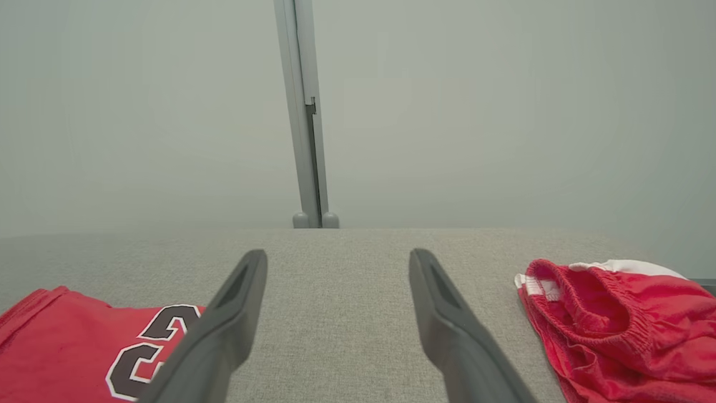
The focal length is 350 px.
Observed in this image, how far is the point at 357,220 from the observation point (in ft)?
2.811

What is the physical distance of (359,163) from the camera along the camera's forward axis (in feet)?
2.614

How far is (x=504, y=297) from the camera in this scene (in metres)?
0.354

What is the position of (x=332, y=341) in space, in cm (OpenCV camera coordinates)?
(-2.3, 12.2, 29.9)

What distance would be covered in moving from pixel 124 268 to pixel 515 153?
0.735 m

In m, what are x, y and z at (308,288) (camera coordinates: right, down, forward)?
(-0.054, 0.093, 0.369)

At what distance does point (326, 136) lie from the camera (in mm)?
777

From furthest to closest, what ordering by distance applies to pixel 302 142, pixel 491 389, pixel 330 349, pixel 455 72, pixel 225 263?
pixel 302 142 → pixel 455 72 → pixel 225 263 → pixel 330 349 → pixel 491 389

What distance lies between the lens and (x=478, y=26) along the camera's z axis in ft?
2.211

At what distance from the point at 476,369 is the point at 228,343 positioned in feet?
0.169

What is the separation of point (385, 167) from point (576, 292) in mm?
522

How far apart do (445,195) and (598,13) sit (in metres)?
0.417

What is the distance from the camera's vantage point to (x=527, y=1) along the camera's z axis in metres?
0.654

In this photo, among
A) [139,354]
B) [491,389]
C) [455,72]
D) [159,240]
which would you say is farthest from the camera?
[455,72]

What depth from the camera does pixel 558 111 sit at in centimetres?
72.6

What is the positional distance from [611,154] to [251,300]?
868mm

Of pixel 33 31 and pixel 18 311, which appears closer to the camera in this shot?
pixel 18 311

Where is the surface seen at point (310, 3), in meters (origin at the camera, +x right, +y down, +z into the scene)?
(-0.092, -0.369, 0.675)

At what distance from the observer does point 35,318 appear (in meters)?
0.269

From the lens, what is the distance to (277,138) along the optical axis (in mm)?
787

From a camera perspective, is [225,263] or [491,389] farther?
[225,263]

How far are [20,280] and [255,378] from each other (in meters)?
0.379
